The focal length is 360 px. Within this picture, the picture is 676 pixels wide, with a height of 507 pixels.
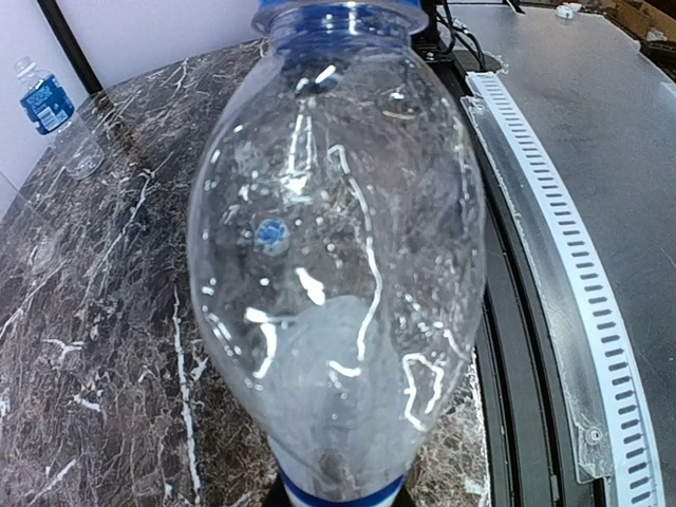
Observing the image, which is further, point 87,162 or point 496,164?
point 87,162

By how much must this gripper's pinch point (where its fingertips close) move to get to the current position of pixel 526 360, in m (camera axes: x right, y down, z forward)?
(0.133, 0.019, 0.124)

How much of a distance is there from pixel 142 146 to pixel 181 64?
0.287m

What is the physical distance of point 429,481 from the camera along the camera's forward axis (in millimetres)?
185

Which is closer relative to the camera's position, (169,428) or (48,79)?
(169,428)

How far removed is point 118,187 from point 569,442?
53.6 centimetres

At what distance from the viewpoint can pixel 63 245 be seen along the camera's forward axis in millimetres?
375

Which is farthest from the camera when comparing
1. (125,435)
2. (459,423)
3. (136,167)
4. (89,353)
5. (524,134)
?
(136,167)

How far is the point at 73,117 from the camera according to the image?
1.311 ft

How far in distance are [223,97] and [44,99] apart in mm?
266

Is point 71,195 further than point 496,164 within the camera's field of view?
Yes

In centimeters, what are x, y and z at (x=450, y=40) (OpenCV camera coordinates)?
(19.4, -34.1, 49.1)

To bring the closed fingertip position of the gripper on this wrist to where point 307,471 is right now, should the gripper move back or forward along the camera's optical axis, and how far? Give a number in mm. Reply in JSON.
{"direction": "back", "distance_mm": 41}

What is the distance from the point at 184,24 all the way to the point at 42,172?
43.8 centimetres

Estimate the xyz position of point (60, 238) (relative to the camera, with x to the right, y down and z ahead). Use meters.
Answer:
(-0.352, -0.021, 0.386)

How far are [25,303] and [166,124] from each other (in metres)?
0.324

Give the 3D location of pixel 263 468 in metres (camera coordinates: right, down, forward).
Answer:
(-0.043, 0.140, 0.207)

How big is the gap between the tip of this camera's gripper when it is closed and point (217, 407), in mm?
176

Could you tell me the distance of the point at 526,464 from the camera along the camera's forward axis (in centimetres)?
17.8

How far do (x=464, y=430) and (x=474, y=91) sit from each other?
0.383 metres

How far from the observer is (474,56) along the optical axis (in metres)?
0.454

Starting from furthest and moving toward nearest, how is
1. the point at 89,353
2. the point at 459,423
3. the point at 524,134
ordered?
the point at 524,134, the point at 89,353, the point at 459,423

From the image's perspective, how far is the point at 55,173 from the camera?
49.7cm

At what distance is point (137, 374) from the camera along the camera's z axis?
0.261m

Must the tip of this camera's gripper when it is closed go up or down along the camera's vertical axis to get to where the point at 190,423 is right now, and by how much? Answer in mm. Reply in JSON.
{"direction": "down", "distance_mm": 69}

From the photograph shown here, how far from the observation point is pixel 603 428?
17.5 cm

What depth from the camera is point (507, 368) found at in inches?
8.54
